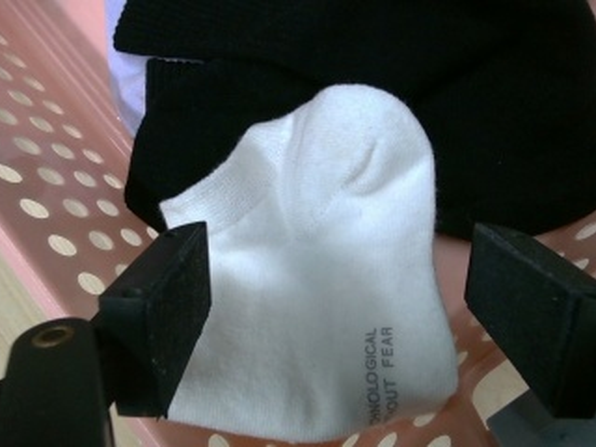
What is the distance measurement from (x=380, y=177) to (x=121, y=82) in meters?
0.14

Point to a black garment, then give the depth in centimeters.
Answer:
(509, 121), 14.5 centimeters

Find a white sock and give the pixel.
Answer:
(321, 270)

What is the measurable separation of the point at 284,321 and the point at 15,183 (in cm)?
9.7

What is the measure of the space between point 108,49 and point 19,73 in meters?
0.04

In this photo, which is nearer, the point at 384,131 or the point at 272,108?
the point at 384,131

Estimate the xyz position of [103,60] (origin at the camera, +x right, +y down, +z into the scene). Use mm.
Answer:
(-93, -78, 194)

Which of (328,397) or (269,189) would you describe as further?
(269,189)

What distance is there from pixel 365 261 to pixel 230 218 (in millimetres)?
47

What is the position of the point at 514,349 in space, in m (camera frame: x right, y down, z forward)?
(0.042, 0.025, 0.078)

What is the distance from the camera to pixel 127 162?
0.620 feet

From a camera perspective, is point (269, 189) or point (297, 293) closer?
point (297, 293)

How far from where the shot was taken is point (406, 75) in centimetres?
14.3

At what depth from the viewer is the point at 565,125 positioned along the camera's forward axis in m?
0.14

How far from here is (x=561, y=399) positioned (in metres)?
0.07

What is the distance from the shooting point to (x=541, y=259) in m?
0.07

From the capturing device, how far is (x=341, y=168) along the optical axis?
0.12 meters

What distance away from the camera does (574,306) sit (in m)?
0.06

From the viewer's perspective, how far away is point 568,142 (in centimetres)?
14.1
